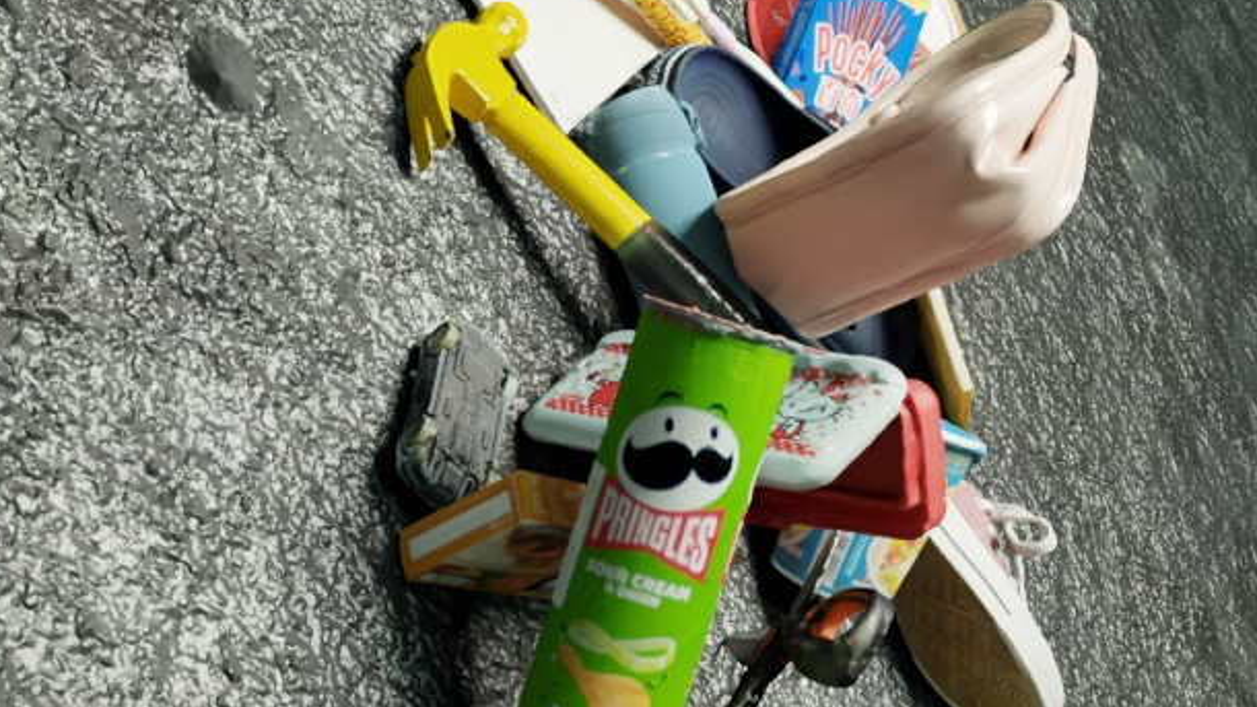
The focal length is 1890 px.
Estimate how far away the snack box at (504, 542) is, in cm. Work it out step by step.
Opposite edges: (399, 534), (569, 534)
Physical span across the line of sight: about 7.8 cm
Apparent span = 569 - 399 = 170 px
Distance = focal length * physical span / apparent span = 1890 * 7.8 / 170 = 86.7 cm
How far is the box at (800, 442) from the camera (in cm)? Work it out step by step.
Opposite edges: (526, 412), (945, 455)
Physical span across the line of sight: about 19.9 cm
Apparent span = sqrt((945 - 526)^2 + (455 - 412)^2) = 421 px
Distance = focal length * physical span / apparent span = 1890 * 19.9 / 421 = 89.3 cm
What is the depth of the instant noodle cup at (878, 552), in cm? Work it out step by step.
Opposite edges: (785, 578), (983, 441)
Physical span across the line of sight: about 13.4 cm
Apparent span = sqrt((983 - 785)^2 + (578 - 441)^2) = 241 px
Distance = focal length * physical span / apparent span = 1890 * 13.4 / 241 = 105.1 cm
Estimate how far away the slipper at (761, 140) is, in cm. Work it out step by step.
Opposite edges: (684, 49), (924, 370)
Physical span across the line of sight: about 24.5 cm
Apparent span = sqrt((924 - 684)^2 + (370 - 49)^2) = 401 px
Distance = focal length * physical span / apparent span = 1890 * 24.5 / 401 = 115.5 cm
